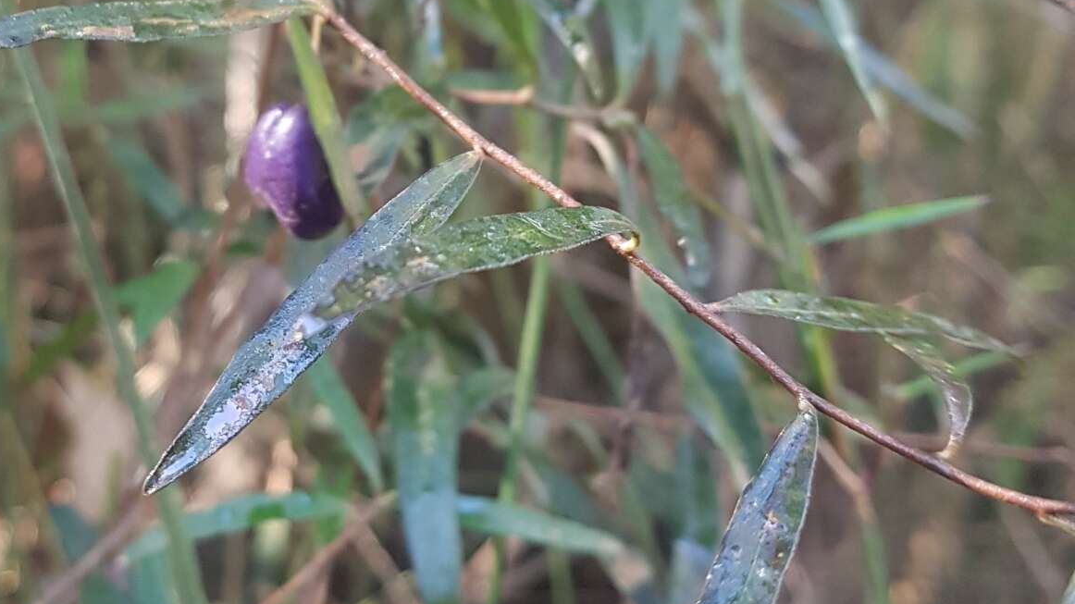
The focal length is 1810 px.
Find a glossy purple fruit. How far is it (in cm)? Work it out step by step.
Location: (291, 172)
Edges: (266, 110), (317, 239)
Apparent size = √((317 - 266)² + (239 - 110)²) = 139 px
Real size ≈ 1.8 cm
Depth = focal length × real size / apparent size = 1810 × 1.8 / 139 = 23.4 cm
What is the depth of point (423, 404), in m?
0.268
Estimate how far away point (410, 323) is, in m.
0.275
